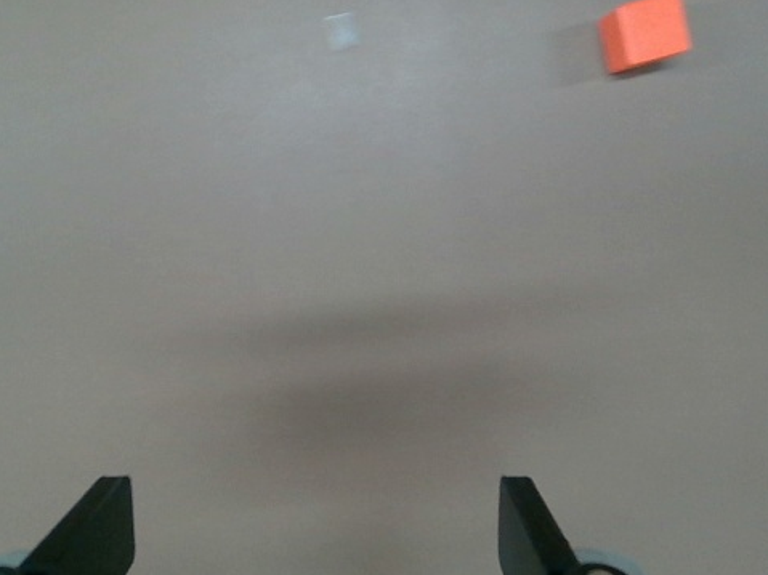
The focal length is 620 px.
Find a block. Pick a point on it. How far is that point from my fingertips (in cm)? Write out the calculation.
Where the fingertips would meet: at (318, 488), depth ≈ 16.4 cm
Block: at (643, 31), depth ≈ 51.6 cm
Forward = object depth - fingertip depth = 51.6 - 16.4 = 35.2 cm
Right of the fingertips ≈ 24.9 cm
Down from the fingertips ≈ -24.8 cm
Distance = √(forward² + right² + down²) = √(35.2² + 24.9² + (-24.8)²) = 49.7 cm
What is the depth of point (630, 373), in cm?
58.9
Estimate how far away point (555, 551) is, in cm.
11.5
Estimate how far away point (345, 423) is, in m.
0.606
